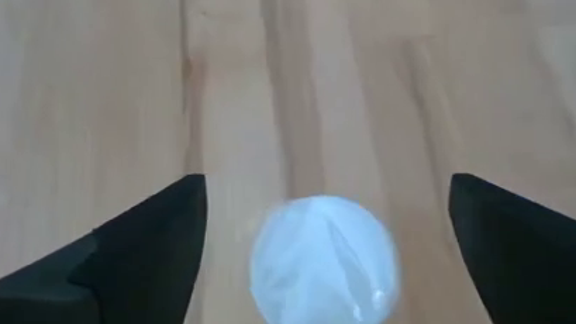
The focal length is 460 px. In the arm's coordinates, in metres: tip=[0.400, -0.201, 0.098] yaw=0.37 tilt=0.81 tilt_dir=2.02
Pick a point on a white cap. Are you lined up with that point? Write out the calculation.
White cap: pixel (324, 266)
Going straight down, the gripper lands at: (332, 229)
Gap right in the picture ≈ -0.003 m
Gap up in the picture ≈ -0.011 m
Picture right, in the arm's axes = (cos(yaw), sin(yaw)) = (cos(0.37), sin(0.37)) = (0.932, 0.362)
Picture up, in the arm's axes = (-sin(yaw), cos(yaw)) = (-0.362, 0.932)
Move = gap right · picture right + gap up · picture up = -0.003 · (0.932, 0.362) + (-0.011) · (-0.362, 0.932) = (0.001, -0.011) m
Target = tip + move = (0.400, -0.201) + (0.001, -0.011) = (0.401, -0.212) m
Distance to move = √(0.001² + (-0.011)²) = 0.011 m
Lined up (within 0.02 m)? 0.011 < 0.02, so yes
